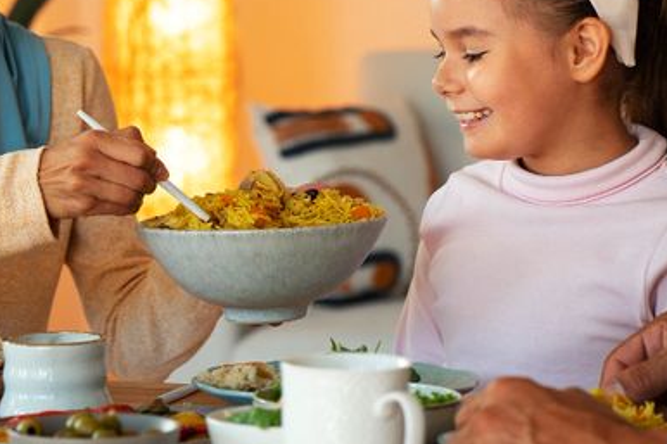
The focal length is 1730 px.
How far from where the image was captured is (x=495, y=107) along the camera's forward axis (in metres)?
1.98

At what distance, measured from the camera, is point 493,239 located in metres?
2.02

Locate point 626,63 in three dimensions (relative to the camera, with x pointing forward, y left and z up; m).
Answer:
(1.98, -0.33, 0.18)

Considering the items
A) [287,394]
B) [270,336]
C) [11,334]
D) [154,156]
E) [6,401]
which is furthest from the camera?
[270,336]

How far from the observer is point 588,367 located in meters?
1.91

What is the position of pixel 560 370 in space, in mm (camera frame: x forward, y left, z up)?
(1919, -249, -163)

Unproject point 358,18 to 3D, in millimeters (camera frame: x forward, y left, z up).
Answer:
(5181, -75, 611)

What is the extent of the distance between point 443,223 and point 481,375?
9.2 inches

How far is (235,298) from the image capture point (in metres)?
1.64

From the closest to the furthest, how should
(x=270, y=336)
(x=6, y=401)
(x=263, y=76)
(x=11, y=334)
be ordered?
(x=6, y=401) → (x=11, y=334) → (x=270, y=336) → (x=263, y=76)

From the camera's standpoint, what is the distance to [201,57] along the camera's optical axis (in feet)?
15.5

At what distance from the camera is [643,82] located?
6.78ft

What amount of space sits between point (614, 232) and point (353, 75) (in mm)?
3346

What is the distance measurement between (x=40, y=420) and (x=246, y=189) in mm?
485

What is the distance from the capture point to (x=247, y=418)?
4.47 feet

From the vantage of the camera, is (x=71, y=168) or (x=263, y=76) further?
(x=263, y=76)

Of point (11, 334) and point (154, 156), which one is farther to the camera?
point (11, 334)

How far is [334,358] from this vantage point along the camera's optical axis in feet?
4.31

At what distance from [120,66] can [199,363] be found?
1.14 m

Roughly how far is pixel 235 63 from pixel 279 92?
1.79 ft

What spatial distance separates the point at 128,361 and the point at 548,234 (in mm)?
585

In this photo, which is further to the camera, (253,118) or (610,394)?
(253,118)

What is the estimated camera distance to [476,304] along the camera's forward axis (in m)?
2.00
